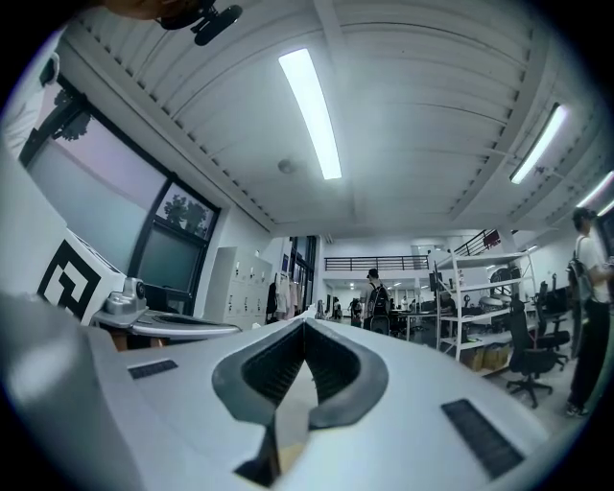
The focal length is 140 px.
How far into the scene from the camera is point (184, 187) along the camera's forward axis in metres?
1.632

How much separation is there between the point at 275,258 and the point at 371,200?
2331 millimetres

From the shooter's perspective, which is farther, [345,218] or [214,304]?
[345,218]

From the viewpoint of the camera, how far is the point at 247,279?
6.139ft

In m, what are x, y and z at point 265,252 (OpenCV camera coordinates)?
(-0.846, 0.084, 2.976)

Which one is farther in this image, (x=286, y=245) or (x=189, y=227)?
(x=286, y=245)

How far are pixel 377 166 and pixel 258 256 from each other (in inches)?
81.50

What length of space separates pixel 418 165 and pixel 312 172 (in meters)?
1.366

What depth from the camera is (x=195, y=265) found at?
1.815 m

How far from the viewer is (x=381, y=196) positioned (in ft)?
6.645

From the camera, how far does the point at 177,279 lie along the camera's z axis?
5.091ft

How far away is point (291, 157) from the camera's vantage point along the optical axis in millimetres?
1585

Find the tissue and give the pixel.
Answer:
(287,418)

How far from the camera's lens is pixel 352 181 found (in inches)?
64.23

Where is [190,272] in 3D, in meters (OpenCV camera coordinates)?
(-1.639, 0.343, 1.738)

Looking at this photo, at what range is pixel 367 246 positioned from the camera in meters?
4.649

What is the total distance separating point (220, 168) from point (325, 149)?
61.50 inches

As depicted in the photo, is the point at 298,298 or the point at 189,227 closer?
the point at 189,227
